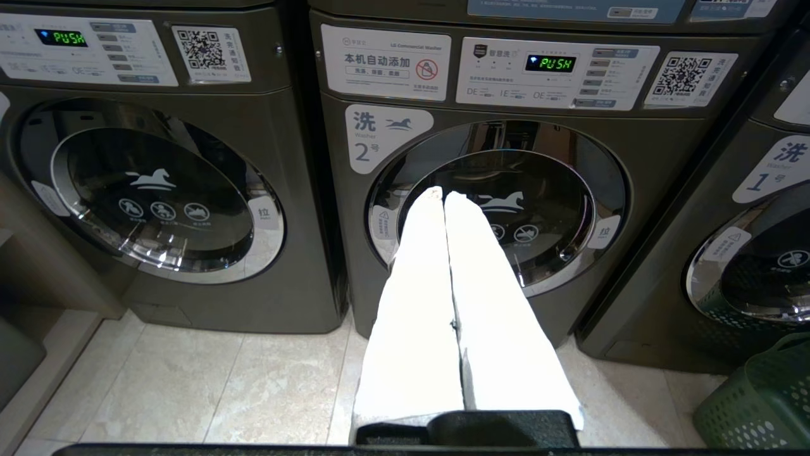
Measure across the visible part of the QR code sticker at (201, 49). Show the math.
Real size ~ 5.6 cm
Edge pixels: (201, 67), (202, 30)
Apparent size = sqrt((202 - 201)**2 + (67 - 30)**2) = 37 px
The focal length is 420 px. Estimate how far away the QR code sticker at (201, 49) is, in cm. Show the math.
Depth = focal length * real size / apparent size = 420 * 5.6 / 37 = 63.6 cm
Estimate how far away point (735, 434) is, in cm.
101.0
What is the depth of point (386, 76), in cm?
64.1
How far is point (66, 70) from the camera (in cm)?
66.0
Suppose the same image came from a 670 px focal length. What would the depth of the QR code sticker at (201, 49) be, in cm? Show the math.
Depth = focal length * real size / apparent size = 670 * 5.6 / 37 = 101.4 cm
